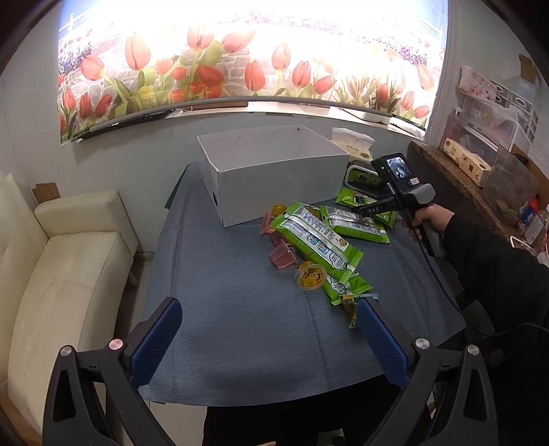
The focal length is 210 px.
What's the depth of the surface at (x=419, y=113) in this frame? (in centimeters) 60.8 centimeters
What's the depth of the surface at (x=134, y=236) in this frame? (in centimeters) 87.9 centimeters
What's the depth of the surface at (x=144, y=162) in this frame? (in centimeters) 65.0 centimeters
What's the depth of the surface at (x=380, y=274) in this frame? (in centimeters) 34.1 centimeters
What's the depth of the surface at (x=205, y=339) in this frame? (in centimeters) 25.1 centimeters
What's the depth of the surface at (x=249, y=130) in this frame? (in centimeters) 48.6 centimeters
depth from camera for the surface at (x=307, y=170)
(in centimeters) 39.3 centimeters
